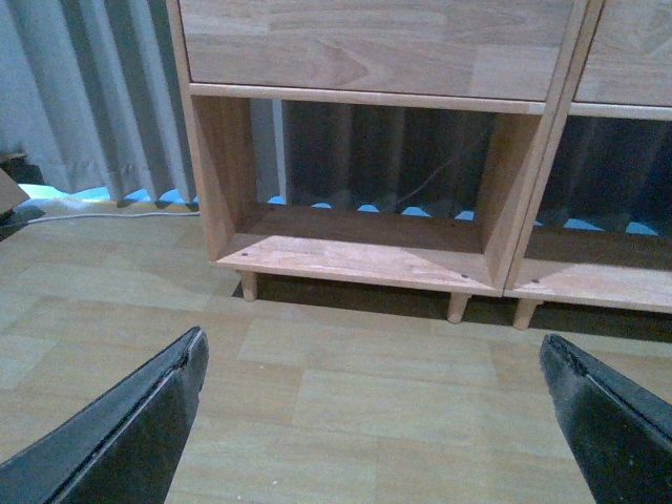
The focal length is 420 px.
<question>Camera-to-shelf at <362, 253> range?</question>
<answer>Estimated at 882 millimetres.</answer>
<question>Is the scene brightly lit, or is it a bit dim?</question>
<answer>It's a bit dim, with the darkest shadows behind and beneath the furniture.</answer>
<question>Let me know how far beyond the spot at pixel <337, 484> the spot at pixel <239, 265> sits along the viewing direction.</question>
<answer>Approximately 219 millimetres.</answer>
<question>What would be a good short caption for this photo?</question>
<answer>A gripper's view of wooden shelving in front of a curtain.</answer>
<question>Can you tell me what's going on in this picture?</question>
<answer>Light wooden shelving units on short legs stand on a pale wood-look floor in front of a grey-blue curtain, with two dark gripper fingers reaching in from the bottom corners.</answer>
